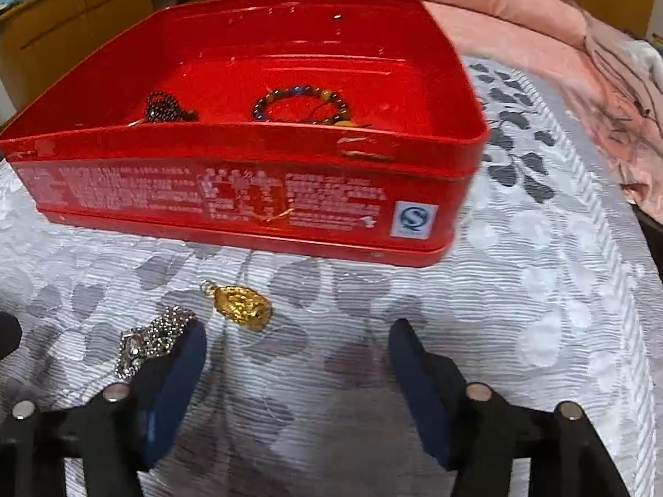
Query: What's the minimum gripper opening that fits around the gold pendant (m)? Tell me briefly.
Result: Just about 0.015 m.
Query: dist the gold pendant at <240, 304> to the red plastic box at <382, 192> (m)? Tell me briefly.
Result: Best guess: 0.070 m.
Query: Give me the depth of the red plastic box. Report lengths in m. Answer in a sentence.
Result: The depth is 0.114 m.
